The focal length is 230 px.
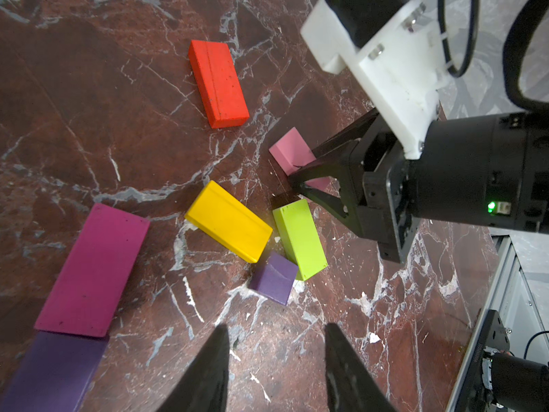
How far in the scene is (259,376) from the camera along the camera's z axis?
0.172m

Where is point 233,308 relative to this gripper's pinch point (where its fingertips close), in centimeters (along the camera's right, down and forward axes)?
(-3.2, 2.1, 7.5)

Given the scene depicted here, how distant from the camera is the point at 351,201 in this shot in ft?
0.499

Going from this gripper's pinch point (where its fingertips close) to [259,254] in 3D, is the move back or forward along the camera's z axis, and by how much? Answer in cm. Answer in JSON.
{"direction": "forward", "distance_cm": 7.7}

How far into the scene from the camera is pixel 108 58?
154 millimetres

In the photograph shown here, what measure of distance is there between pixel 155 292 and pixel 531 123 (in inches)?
8.58

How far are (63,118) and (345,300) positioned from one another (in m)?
0.255

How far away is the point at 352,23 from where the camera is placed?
10.5 centimetres

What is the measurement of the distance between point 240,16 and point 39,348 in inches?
10.49

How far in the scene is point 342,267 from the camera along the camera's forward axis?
23.5 cm

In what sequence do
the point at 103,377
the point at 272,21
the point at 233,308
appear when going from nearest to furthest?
1. the point at 103,377
2. the point at 233,308
3. the point at 272,21

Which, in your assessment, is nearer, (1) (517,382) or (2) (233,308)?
(2) (233,308)

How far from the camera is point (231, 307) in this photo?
17.0 centimetres

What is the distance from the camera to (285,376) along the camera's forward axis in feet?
0.599

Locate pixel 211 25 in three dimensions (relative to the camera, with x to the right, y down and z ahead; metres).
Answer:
(-0.055, -0.146, 0.200)

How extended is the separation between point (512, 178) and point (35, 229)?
0.238 m

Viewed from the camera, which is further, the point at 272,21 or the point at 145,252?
the point at 272,21

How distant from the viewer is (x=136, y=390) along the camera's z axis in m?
0.133

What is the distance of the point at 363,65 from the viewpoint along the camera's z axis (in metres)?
0.109

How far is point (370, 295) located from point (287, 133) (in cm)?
18.3

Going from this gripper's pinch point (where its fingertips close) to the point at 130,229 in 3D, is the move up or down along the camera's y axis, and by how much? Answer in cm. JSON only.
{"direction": "up", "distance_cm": 3.8}

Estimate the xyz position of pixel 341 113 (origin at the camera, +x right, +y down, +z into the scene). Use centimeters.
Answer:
(8.1, -10.4, 27.6)

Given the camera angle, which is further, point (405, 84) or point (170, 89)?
point (170, 89)

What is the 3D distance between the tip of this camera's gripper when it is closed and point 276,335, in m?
0.101

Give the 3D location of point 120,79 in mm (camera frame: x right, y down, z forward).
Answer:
(-103, -80, 156)

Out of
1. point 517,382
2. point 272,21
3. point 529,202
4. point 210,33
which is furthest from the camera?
point 517,382

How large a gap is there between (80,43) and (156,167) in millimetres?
84
